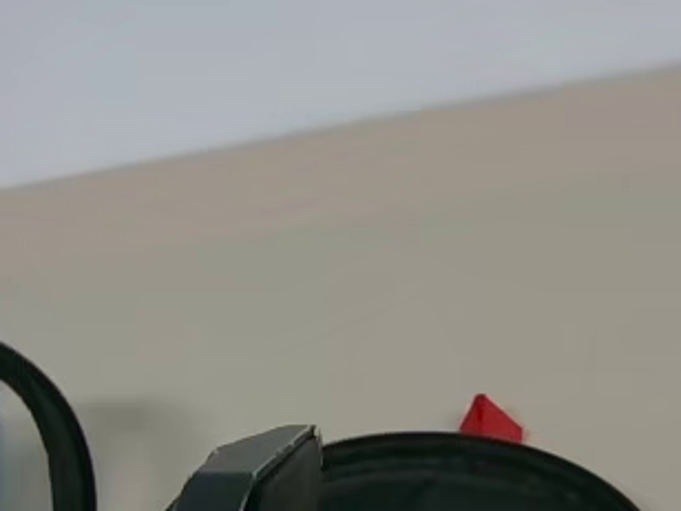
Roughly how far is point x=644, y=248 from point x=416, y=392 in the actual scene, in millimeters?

125 millimeters

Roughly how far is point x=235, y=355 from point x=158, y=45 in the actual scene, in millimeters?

288 millimeters

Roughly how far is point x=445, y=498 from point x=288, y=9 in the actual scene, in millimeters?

384 millimeters

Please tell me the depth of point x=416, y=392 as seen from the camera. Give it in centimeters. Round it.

30 centimeters

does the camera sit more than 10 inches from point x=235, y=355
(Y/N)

Y

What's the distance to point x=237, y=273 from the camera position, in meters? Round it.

0.43 meters

